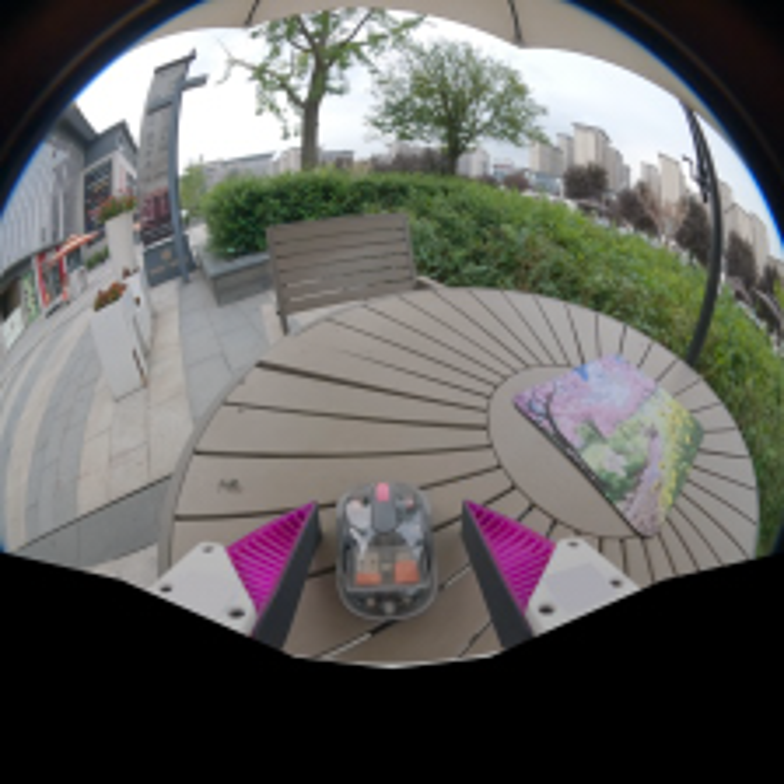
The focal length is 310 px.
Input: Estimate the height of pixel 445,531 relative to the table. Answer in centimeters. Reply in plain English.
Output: It's 0.0cm up.
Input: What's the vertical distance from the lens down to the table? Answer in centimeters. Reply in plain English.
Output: The camera is at 20.2cm.
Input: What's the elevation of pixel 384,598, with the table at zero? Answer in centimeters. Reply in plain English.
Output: Its height is 2.4cm.
